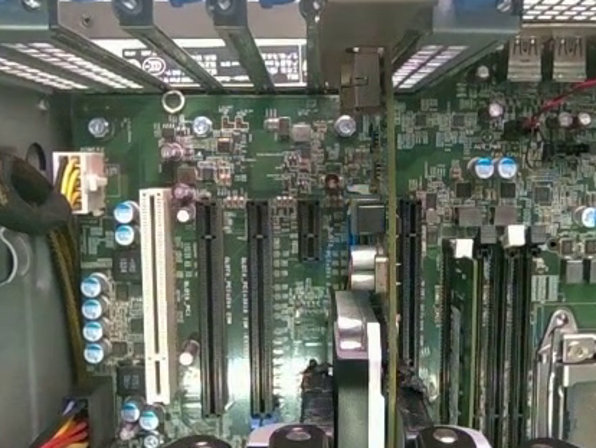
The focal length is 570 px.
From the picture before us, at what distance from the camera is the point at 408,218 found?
22.9cm

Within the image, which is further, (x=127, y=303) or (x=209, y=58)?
(x=127, y=303)

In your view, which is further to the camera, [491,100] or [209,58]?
[491,100]

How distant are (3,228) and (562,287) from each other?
0.215 m

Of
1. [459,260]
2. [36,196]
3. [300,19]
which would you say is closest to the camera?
[300,19]

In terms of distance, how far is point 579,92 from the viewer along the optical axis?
0.739 feet

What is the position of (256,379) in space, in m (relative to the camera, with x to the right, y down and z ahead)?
(-0.017, 0.066, 0.243)

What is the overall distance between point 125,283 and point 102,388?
0.043 metres

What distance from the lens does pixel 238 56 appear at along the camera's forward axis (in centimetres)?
16.0

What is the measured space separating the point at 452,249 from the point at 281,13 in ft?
0.425

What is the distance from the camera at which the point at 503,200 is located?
0.766ft

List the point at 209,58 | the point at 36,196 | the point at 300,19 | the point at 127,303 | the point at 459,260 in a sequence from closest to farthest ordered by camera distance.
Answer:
the point at 300,19
the point at 209,58
the point at 36,196
the point at 459,260
the point at 127,303

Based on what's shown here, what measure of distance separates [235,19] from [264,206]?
115mm

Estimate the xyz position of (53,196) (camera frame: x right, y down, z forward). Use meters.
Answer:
(-0.082, -0.009, 0.196)

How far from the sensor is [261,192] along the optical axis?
0.236 m

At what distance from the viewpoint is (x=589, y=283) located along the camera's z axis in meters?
0.231

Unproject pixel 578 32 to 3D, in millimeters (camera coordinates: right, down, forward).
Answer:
(103, -71, 201)

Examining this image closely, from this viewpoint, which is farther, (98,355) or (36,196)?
(98,355)

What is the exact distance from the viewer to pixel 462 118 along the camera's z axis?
0.754ft

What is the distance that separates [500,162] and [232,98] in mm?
112

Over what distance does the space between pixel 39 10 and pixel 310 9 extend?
0.191 ft

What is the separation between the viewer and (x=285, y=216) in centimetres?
23.7

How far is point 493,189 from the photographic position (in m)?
0.233
